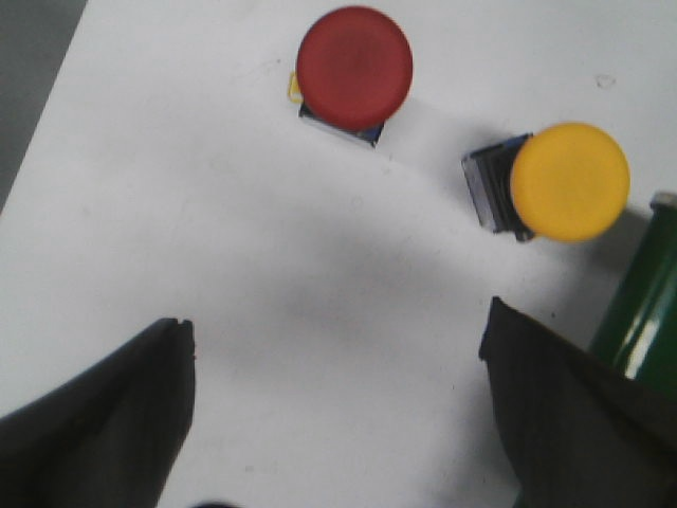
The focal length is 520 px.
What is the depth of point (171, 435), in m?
0.10
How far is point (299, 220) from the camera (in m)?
0.25
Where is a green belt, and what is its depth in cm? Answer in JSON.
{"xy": [645, 307], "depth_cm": 18.2}
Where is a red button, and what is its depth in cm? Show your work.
Pixel: (354, 66)
Opposite edges: (300, 47), (408, 91)
Apparent span = √((408 − 300)² + (91 − 47)²) = 117 px
Actual span ≈ 3.9 cm
Distance = focal length × actual span ÷ apparent span = 520 × 3.9 ÷ 117 = 17.3 cm
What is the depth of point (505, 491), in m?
0.26
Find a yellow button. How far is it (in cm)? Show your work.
Pixel: (568, 180)
Opposite edges: (535, 134), (568, 241)
Apparent span = √((568 − 535)² + (241 − 134)²) = 112 px
Actual span ≈ 3.7 cm
Distance = focal length × actual span ÷ apparent span = 520 × 3.7 ÷ 112 = 17.2 cm
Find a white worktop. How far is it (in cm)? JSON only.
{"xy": [266, 266], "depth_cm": 24.9}
